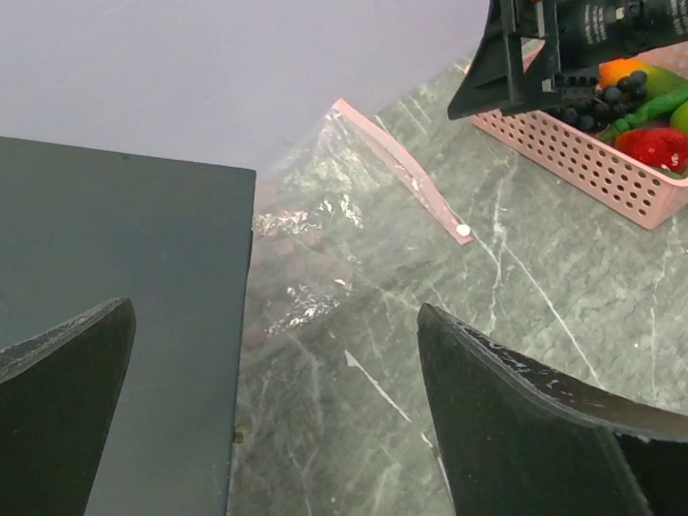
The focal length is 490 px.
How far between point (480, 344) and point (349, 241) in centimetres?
50.5

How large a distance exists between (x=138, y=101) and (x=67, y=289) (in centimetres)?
30.3

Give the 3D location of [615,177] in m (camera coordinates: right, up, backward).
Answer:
(0.286, 0.085, -0.550)

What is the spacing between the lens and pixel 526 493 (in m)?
0.083

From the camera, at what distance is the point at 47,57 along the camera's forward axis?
432mm

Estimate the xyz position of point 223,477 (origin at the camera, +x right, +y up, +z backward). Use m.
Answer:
(-0.061, -0.110, -0.240)

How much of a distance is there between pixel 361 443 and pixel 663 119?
515 millimetres

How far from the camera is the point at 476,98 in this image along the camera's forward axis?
452mm

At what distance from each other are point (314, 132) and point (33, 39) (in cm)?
37.0

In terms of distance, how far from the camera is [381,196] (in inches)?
25.67

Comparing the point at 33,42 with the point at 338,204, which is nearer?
the point at 33,42

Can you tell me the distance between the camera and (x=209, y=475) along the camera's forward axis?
23.9 cm

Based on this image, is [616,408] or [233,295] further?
[233,295]

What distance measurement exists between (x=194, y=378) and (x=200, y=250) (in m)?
0.092

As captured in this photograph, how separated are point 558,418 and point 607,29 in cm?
41.0

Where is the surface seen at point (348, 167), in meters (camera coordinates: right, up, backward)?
(0.005, 0.127, -0.694)

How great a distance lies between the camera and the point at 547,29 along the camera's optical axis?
410 mm

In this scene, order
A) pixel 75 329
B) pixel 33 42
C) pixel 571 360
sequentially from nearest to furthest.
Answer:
1. pixel 75 329
2. pixel 33 42
3. pixel 571 360

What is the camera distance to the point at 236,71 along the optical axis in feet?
1.855

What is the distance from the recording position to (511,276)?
0.554 m

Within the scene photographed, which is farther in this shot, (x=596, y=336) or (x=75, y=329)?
(x=596, y=336)

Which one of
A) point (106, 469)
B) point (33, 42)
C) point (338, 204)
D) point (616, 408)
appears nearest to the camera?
point (616, 408)

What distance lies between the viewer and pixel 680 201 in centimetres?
53.1
